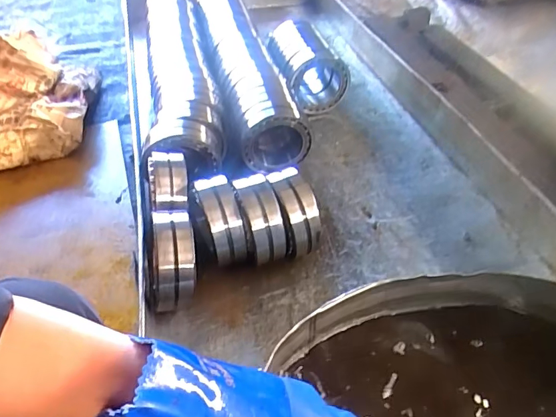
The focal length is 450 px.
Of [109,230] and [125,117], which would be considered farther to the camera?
[125,117]

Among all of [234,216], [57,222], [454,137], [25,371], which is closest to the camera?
[25,371]

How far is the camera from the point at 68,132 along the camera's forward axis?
4.013 ft

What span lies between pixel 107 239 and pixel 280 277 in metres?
0.47

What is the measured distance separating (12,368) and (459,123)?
0.95 metres

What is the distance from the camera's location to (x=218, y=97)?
1045 mm

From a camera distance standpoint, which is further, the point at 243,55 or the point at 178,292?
the point at 243,55

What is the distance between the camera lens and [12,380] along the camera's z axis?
286 millimetres

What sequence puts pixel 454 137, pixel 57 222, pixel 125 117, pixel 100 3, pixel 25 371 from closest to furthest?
pixel 25 371, pixel 454 137, pixel 57 222, pixel 125 117, pixel 100 3

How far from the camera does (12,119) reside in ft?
4.09

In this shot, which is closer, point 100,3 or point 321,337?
point 321,337

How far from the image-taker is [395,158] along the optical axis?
1032 millimetres

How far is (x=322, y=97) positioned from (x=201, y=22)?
511 mm

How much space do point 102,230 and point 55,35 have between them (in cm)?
129.3

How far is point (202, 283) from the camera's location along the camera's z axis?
79.9 cm

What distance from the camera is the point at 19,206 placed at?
1.14 meters

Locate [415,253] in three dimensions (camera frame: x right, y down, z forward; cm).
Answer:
(26.0, 8.5, 85.1)

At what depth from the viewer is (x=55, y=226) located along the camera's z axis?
1.11m

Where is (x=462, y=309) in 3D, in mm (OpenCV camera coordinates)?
(228, 125, 559)

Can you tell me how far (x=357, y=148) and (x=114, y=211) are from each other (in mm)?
612

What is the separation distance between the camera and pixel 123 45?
1.78m

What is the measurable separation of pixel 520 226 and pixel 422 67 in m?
0.70

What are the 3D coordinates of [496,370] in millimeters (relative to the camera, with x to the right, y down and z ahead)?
(244, 181, 505)
